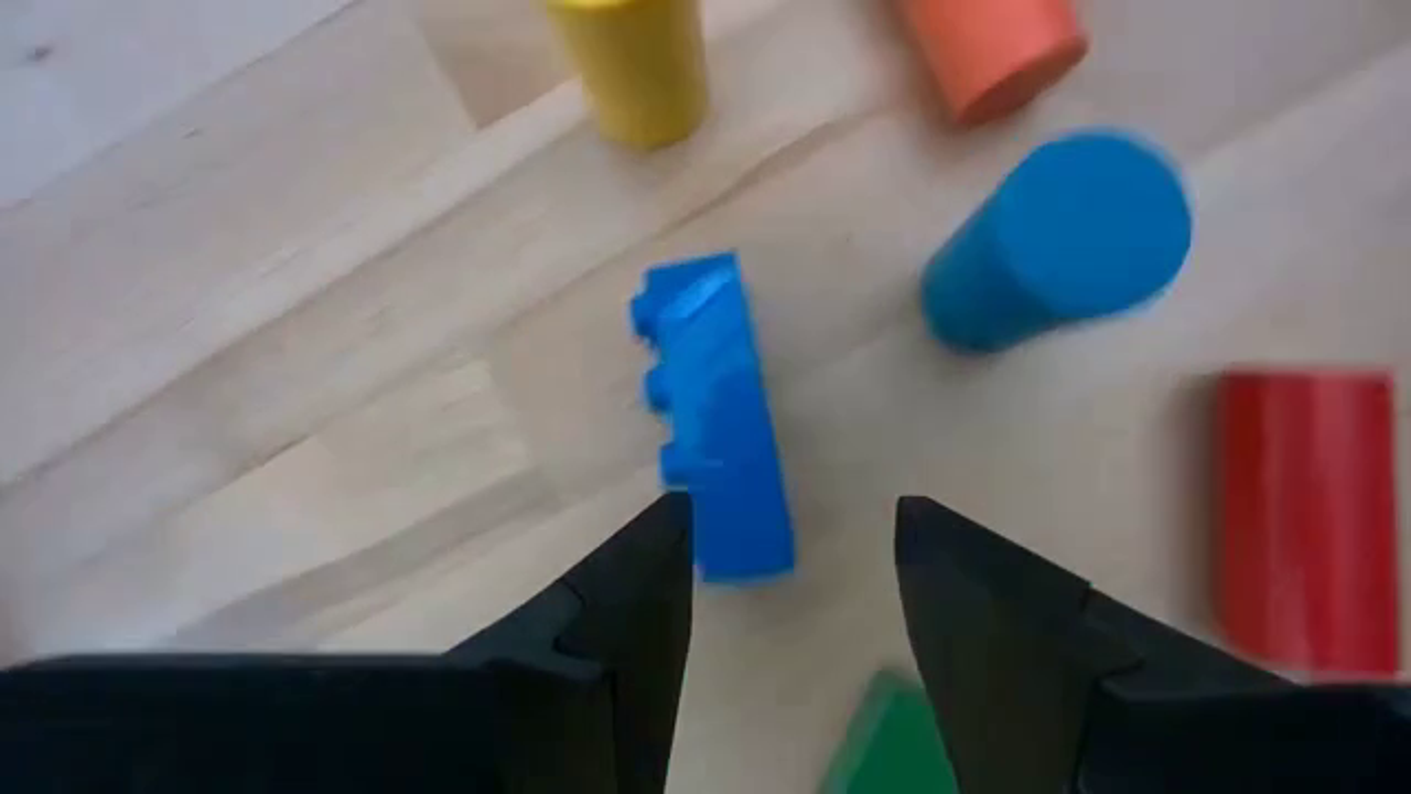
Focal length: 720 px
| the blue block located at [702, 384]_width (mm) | 19 |
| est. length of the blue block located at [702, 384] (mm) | 64 |
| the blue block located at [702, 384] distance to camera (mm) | 141 |
